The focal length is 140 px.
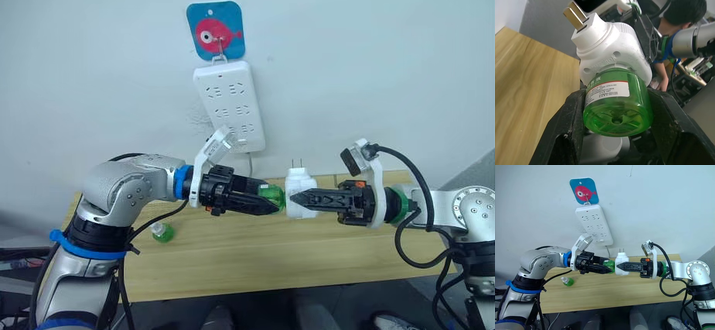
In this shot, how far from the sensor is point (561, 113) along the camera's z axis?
0.215 feet

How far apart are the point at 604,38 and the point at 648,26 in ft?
0.152

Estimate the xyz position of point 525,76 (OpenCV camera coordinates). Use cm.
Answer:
(-22.1, -1.3, 37.5)

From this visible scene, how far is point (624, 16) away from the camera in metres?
0.134

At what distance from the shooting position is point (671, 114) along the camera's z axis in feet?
0.202

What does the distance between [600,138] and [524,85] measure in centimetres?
28.0

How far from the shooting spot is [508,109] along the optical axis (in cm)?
29.5

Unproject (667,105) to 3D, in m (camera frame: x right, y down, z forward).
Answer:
(0.031, 0.012, 0.067)

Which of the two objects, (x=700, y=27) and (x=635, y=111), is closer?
(x=635, y=111)

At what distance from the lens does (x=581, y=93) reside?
8.1cm

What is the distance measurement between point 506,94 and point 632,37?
33.6cm

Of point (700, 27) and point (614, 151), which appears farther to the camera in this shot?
point (614, 151)

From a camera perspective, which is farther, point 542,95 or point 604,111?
point 542,95

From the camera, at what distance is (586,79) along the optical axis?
4.26 inches

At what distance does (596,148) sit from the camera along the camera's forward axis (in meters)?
0.428

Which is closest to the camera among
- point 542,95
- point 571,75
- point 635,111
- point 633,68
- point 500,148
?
point 635,111

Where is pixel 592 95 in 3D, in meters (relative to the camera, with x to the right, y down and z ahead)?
(-0.007, 0.008, 0.082)

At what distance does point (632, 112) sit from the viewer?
73 millimetres

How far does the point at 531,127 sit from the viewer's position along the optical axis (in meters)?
0.296

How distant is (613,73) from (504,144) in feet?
0.936

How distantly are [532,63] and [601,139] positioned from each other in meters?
0.331

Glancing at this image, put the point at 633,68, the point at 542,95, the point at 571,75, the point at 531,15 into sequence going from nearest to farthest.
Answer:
1. the point at 633,68
2. the point at 542,95
3. the point at 571,75
4. the point at 531,15

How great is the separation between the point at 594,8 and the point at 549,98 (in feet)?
0.991
